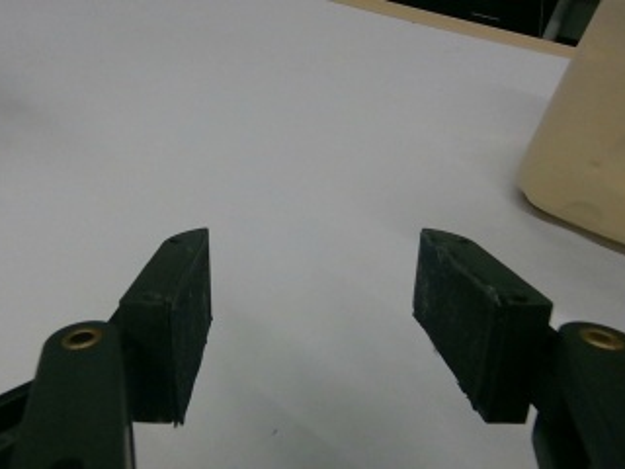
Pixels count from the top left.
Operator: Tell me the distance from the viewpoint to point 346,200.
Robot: 21.8 cm
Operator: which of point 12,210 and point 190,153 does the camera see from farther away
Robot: point 190,153
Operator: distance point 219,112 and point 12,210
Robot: 13.2 cm
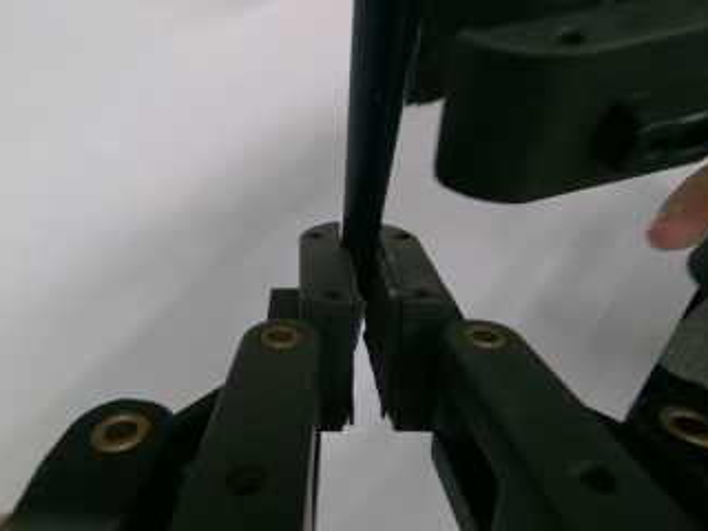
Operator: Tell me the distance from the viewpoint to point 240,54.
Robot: 21.8 cm
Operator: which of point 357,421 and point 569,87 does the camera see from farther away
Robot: point 357,421
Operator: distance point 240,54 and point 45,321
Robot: 14.2 cm
